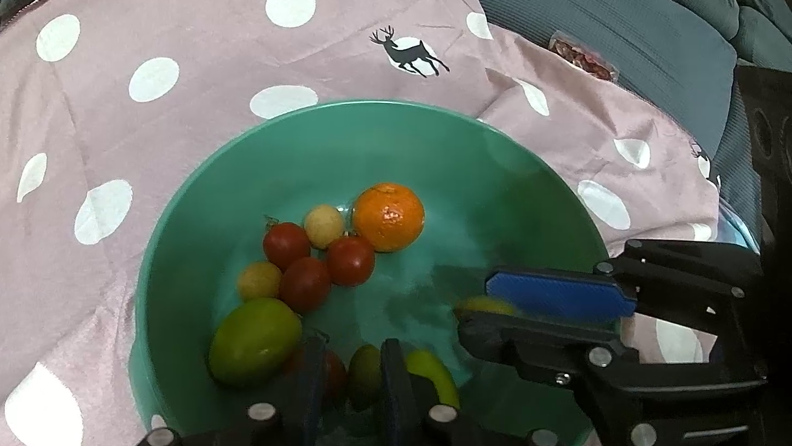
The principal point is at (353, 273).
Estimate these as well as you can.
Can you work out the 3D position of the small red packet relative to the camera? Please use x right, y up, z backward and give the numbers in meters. (0.346, 0.310, -0.354)
